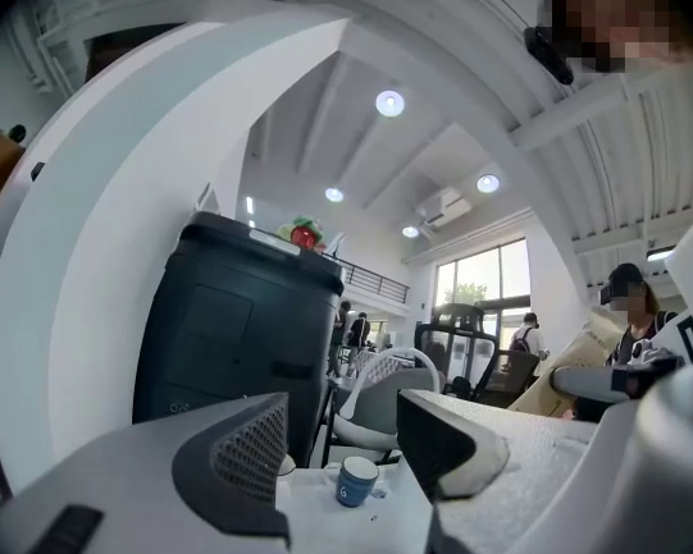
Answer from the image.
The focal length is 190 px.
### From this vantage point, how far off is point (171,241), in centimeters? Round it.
33

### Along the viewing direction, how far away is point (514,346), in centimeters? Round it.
203

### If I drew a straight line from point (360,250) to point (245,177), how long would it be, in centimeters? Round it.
433

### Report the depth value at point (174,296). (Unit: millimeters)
372

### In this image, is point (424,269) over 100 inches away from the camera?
yes

